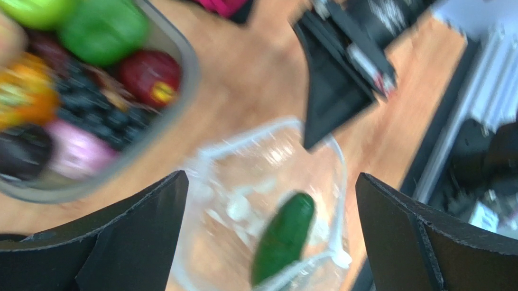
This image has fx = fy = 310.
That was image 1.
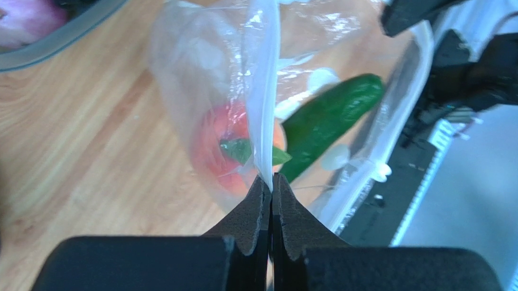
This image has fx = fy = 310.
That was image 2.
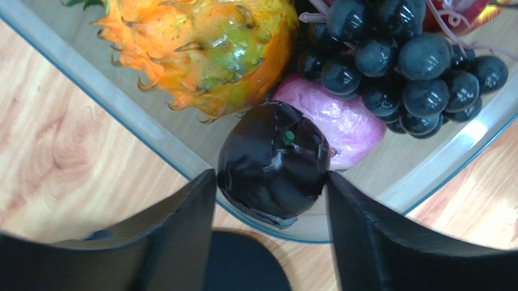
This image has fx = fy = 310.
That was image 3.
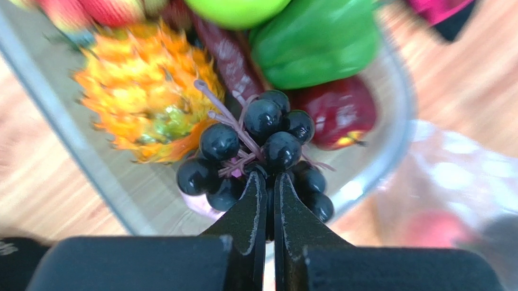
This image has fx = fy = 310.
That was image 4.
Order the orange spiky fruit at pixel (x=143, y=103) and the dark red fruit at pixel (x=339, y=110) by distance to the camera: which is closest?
The orange spiky fruit.

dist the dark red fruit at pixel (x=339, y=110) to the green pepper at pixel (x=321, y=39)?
Approximately 6cm.

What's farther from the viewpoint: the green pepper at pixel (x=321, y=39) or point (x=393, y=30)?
Point (x=393, y=30).

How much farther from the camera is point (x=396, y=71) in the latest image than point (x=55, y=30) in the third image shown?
6cm.

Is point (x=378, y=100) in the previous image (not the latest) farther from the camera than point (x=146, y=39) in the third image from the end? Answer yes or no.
No.

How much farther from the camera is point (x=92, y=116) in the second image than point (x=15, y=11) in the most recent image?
9cm.

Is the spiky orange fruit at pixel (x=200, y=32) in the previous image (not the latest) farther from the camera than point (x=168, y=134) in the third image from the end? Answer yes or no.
No.

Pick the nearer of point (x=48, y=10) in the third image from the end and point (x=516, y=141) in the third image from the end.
Point (x=48, y=10) in the third image from the end.

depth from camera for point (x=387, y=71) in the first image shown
Approximately 24cm.

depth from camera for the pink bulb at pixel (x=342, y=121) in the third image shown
Approximately 17cm.

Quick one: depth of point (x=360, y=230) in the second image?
Approximately 45cm.

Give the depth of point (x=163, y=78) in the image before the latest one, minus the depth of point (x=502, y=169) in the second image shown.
-41cm.

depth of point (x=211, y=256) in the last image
Approximately 3cm.

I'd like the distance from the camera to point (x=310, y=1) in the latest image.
Approximately 18cm.

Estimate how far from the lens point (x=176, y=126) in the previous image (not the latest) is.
Approximately 19cm.

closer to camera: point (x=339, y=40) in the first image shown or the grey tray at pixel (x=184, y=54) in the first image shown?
Point (x=339, y=40) in the first image shown.

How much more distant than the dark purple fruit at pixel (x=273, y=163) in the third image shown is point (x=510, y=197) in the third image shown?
Approximately 10cm.

